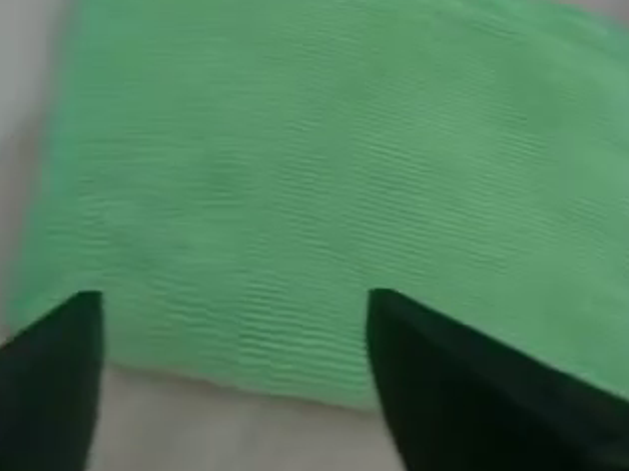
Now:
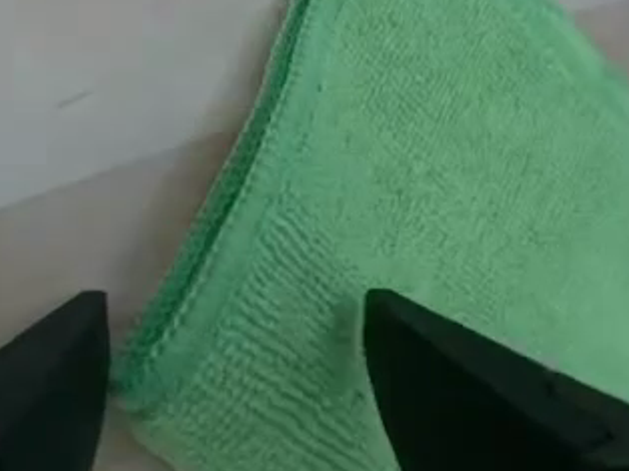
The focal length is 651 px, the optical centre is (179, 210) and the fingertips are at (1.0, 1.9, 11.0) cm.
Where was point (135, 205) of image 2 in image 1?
out of view
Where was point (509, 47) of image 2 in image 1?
out of view
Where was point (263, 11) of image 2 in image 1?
[53, 12]
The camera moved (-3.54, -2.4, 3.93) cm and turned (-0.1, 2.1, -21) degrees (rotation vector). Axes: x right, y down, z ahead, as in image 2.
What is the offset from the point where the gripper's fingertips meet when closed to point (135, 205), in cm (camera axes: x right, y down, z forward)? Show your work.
Same point in image 1: out of view, so can't triangulate
Estimated depth ≈ 11.5 cm
Right of the camera = (x - centre x) × depth / focal length = (135 - 179) × 11.5 / 651 = -0.8 cm
Down from the camera = (y - centre y) × depth / focal length = (205 - 210) × 11.5 / 651 = -0.1 cm
From the fingertips = (right, down, depth) - fingertips = (-0.8, -0.1, 11.5) - (1.0, 1.9, 11.0) = (-1.8, -2.0, 0.5) cm
If I closed now, would that point be between the fingertips? maybe
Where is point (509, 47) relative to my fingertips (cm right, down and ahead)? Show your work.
Same point in image 1: out of view, so can't triangulate
Estimated depth ≈ 15.9 cm
Right of the camera = (x - centre x) × depth / focal length = (509 - 179) × 15.9 / 651 = 8.1 cm
Down from the camera = (y - centre y) × depth / focal length = (47 - 210) × 15.9 / 651 = -4.0 cm
From the fingertips = (right, down, depth) - fingertips = (8.1, -4.0, 15.9) - (1.0, 1.9, 11.0) = (7.1, -5.9, 4.9) cm
If I closed now, would that point be between the fingertips? no
